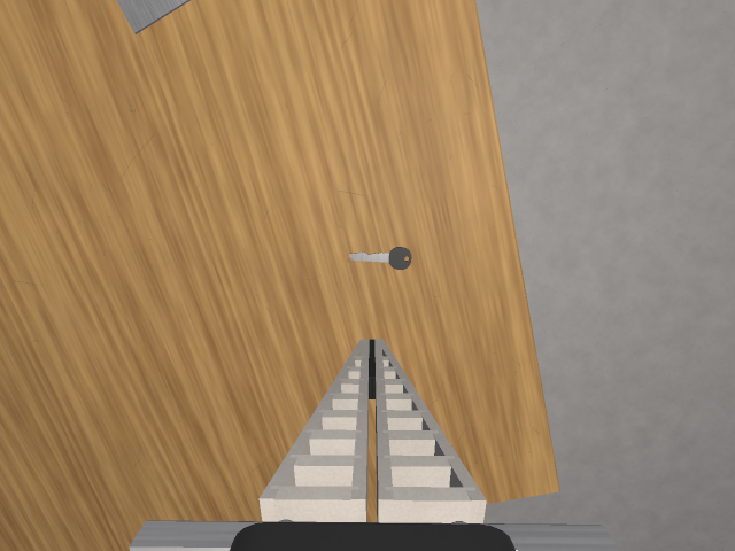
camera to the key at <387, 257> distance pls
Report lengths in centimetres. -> 26.8
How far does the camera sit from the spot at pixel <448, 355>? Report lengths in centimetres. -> 28.6
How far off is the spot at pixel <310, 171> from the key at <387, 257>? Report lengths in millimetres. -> 94
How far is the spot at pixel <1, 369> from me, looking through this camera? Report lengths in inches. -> 12.2
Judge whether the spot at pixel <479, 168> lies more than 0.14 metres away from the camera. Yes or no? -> yes
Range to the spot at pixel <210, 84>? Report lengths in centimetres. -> 24.9
